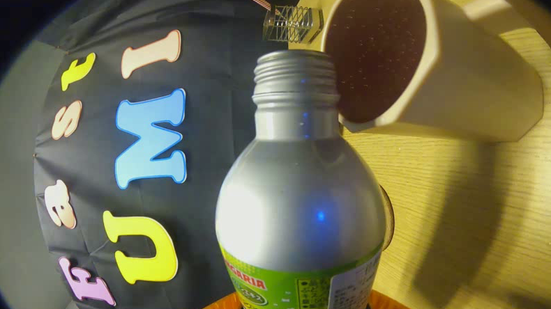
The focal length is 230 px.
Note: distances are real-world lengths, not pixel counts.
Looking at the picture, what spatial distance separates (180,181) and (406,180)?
0.663 meters

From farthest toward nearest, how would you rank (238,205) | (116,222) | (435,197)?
(116,222) > (435,197) > (238,205)

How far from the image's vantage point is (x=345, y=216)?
0.215ft

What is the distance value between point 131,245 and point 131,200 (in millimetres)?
188

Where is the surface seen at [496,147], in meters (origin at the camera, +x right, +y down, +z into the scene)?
(0.156, -0.018, 0.108)

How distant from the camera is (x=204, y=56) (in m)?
0.736

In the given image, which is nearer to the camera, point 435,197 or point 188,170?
point 435,197

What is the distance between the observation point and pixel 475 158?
128mm

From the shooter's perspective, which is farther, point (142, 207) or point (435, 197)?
point (142, 207)

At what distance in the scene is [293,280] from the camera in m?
0.063

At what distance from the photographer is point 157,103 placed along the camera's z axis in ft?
2.351

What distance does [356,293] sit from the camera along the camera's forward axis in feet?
0.228

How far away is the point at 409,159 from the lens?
203 millimetres

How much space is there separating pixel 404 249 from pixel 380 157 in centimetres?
12.6

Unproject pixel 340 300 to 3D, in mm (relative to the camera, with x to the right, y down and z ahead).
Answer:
(24, 63, 67)

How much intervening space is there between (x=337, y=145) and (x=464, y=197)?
0.147 m

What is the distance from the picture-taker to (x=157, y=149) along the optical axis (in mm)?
702

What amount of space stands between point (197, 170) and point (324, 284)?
0.691 m

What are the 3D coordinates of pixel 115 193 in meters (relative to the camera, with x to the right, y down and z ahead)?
(-0.590, 0.118, 0.675)

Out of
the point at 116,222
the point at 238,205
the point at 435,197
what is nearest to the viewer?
the point at 238,205

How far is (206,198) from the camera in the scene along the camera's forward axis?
69.3 centimetres

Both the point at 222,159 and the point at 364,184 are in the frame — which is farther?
the point at 222,159

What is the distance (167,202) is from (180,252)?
0.202m
